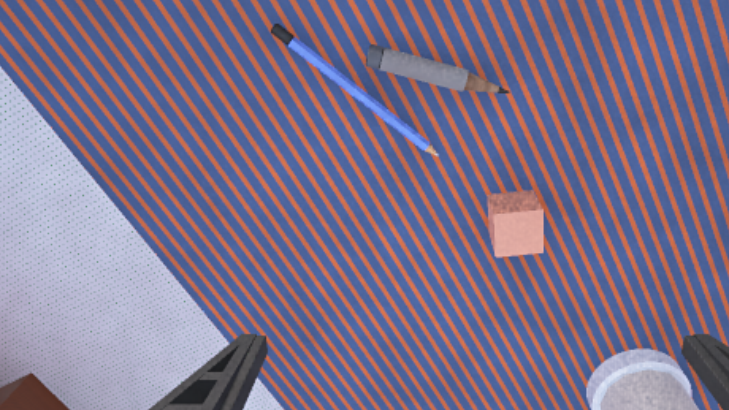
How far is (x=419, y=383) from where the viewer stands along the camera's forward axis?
49.2cm

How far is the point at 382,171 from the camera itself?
40.8cm

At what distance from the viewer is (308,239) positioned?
438mm

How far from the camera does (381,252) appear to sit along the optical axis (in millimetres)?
437

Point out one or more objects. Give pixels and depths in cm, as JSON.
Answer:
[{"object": "pencil", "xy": [351, 87], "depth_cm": 37.5}, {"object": "cube", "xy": [515, 223], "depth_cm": 37.7}, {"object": "marker", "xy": [428, 70], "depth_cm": 35.7}]

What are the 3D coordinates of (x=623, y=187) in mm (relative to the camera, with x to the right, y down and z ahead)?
(204, -14, 396)

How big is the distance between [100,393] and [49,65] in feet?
4.106

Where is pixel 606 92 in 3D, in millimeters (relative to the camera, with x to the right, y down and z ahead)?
(177, -82, 367)

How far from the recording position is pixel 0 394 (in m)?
1.375

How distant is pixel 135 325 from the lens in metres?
1.323

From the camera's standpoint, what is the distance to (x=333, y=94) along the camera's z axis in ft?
1.266

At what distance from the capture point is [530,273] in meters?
0.434

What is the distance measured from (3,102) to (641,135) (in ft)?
3.883
